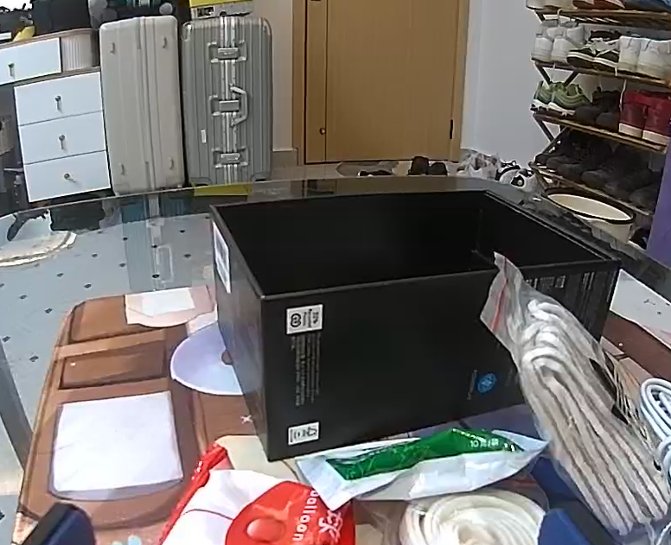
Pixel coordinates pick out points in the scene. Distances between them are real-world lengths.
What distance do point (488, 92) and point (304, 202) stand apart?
2.587 metres

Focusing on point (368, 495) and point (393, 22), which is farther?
point (393, 22)

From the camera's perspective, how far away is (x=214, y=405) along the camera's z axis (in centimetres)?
23.7

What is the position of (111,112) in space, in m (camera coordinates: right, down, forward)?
(-0.827, -0.628, 1.821)

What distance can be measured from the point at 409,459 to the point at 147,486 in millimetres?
104

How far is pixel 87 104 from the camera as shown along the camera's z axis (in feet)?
5.894

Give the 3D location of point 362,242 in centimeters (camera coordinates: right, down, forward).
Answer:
(1.6, -1.8, 31.0)

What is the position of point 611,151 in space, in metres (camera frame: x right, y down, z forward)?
(1.016, -0.480, 1.751)

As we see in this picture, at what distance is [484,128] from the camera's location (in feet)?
8.710

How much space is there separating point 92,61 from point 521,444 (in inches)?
81.41

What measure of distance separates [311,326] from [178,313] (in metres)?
0.159

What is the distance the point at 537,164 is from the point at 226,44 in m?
1.255

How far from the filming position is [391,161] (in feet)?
9.106

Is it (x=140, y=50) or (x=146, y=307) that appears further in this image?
(x=140, y=50)

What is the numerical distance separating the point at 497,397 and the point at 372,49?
2.579 meters

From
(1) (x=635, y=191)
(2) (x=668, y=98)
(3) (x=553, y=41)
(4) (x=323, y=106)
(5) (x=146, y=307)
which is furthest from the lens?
(4) (x=323, y=106)

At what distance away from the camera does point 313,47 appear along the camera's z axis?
2426 millimetres

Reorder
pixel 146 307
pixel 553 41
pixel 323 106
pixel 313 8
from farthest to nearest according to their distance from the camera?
pixel 323 106 > pixel 313 8 > pixel 553 41 > pixel 146 307

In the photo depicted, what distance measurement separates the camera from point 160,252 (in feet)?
1.401

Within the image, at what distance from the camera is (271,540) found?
14.3 centimetres

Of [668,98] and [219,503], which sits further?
[668,98]

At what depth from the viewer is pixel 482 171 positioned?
2197 mm

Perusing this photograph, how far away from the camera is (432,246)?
0.328 metres
